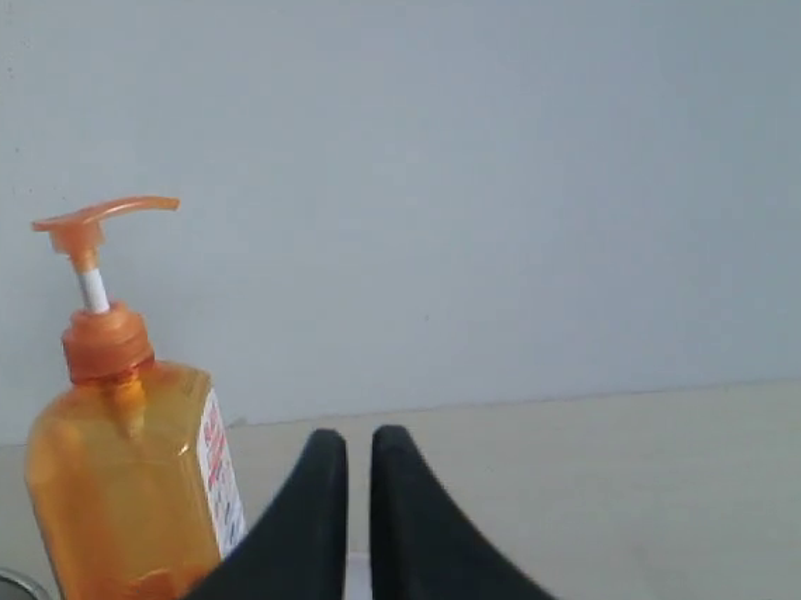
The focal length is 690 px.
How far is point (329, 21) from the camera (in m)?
0.624
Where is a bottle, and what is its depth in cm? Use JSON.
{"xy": [131, 485], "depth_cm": 28.3}
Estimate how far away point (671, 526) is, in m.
0.507
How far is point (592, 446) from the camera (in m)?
0.627
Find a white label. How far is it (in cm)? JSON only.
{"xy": [215, 464], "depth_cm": 33.0}
